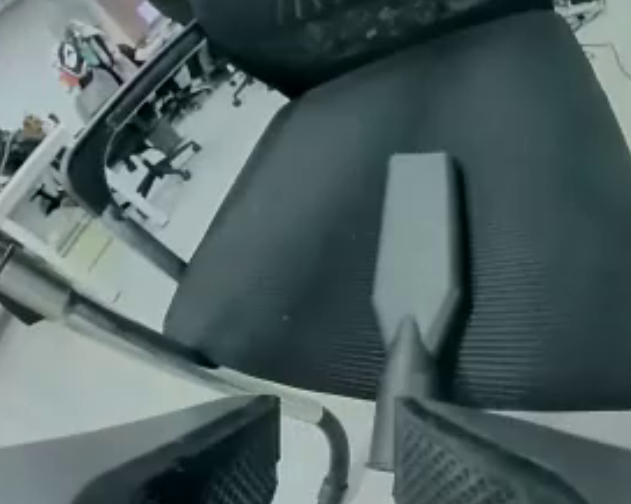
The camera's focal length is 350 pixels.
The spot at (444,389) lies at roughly 20.5 cm from the camera.
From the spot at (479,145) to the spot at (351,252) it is 15.1 cm.
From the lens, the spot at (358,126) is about 42.1 cm away.
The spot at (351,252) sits 31.2 cm from the camera.
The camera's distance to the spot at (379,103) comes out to 42.4 cm.
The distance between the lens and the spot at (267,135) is 56.8 cm.
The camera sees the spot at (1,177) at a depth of 142.8 cm.
